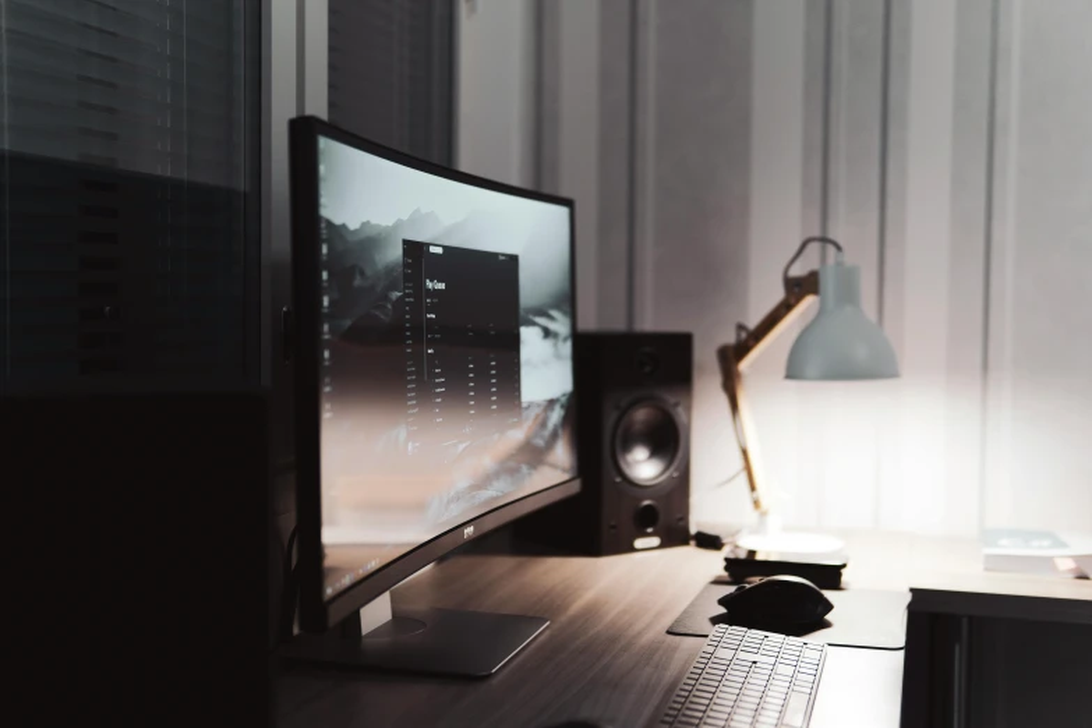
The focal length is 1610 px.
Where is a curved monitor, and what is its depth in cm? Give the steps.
Position in the image: (420, 360)
Endpoints: (403, 578), (428, 163)
Size in pixels = √((428 − 403)² + (578 − 163)²) = 416 px
Actual size ≈ 36.2 cm
Distance from the camera = focal length × actual size / size in pixels = 1610 × 36.2 / 416 = 140.1 cm
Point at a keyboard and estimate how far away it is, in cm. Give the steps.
Position in the image: (748, 682)
Endpoints: (671, 700), (823, 663)
Size in pixels = √((823 − 671)² + (700 − 663)²) = 156 px
Actual size ≈ 13.4 cm
Distance from the camera = focal length × actual size / size in pixels = 1610 × 13.4 / 156 = 138.3 cm
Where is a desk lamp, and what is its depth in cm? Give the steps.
Position in the image: (806, 361)
Endpoints: (753, 548), (837, 244)
Size in pixels = √((837 − 753)² + (548 − 244)²) = 315 px
Actual size ≈ 36.6 cm
Distance from the camera = focal length × actual size / size in pixels = 1610 × 36.6 / 315 = 187.1 cm
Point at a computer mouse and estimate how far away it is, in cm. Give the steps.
Position in the image: (777, 603)
Endpoints: (717, 603), (829, 601)
Size in pixels = √((829 − 717)² + (603 − 601)²) = 112 px
Actual size ≈ 10.8 cm
Distance from the camera = focal length × actual size / size in pixels = 1610 × 10.8 / 112 = 155.2 cm
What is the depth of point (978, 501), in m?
2.073
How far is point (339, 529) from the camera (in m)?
1.278
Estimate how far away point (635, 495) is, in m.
1.924
